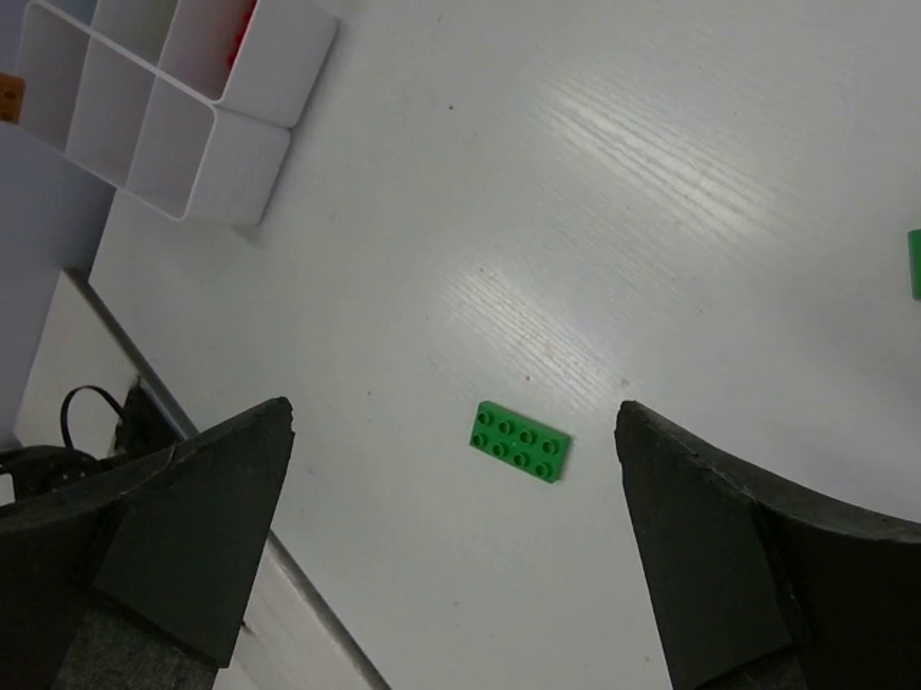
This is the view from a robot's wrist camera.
**Is the green brick at column 536, row 449 too wide for the jaws at an opening of 2 cm?
A. No
B. Yes**
B. Yes

**Which way does the white six-compartment container at column 135, row 94 have to go in the picture to reach the green brick at column 536, row 449? Up or down?
A. down
B. up**
A. down

**The green brick at column 536, row 449 stays where it is. Does the white six-compartment container at column 135, row 94 need to be moved left or right to reach it?
A. right
B. left**
A. right

